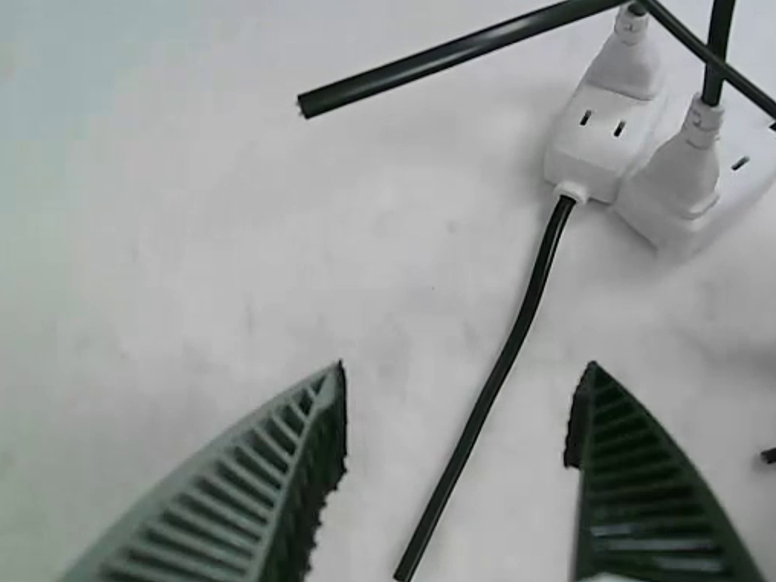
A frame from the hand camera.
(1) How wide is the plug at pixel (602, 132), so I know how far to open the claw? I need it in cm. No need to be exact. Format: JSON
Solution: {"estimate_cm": 3}
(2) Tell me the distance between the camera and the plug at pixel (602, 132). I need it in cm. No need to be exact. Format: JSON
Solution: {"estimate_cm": 24}
